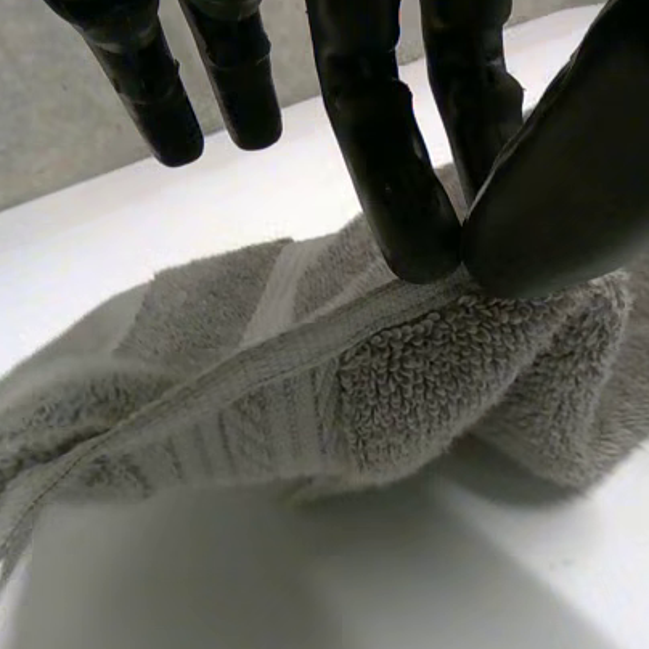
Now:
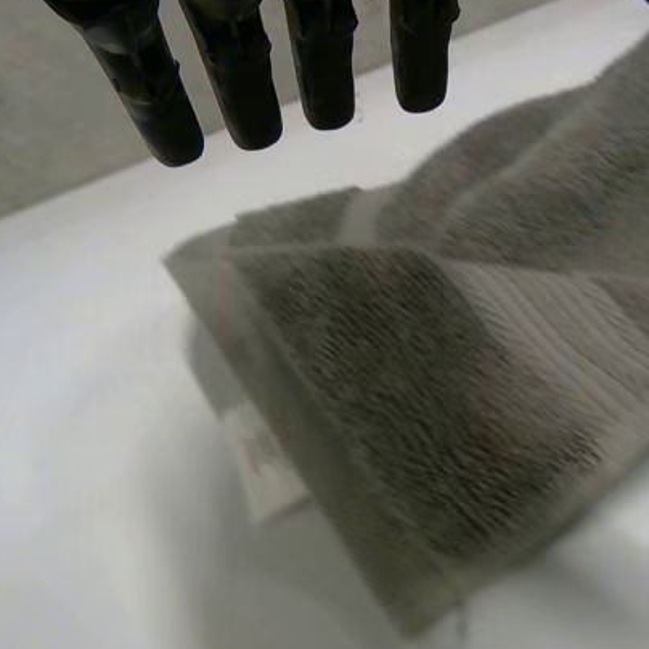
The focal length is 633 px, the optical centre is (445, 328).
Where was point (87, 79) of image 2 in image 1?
[9, 97]
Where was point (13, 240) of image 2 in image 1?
out of view
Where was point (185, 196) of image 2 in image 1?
[114, 229]
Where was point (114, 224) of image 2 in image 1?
[35, 257]
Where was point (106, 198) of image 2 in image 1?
[29, 226]
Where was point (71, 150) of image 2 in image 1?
out of view
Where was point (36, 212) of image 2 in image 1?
out of view
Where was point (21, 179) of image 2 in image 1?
out of view
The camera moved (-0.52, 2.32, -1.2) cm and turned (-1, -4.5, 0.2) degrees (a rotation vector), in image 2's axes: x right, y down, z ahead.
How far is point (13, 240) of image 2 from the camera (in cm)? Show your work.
Match in image 1: out of view, so can't triangulate
Depth by eye ≈ 55.1 cm
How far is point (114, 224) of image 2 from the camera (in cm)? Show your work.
Match in image 1: (35, 257)
Lens distortion: small
With the camera's turn undone = (35, 257) rotated by (1, 4.5, -0.2) degrees = (101, 251)
Disparity in y = 251 - 224 = 27 px
Pixels from centre = 251 - 328 = -77 px
Depth = (focal length * move down - pixels from centre * move ahead) / disparity = (633 * 2.32 - (-77) * (-1.2)) / 27 = (1468.56 - 92.4) / 27 = 1376.16 / 27 = 51.0 cm
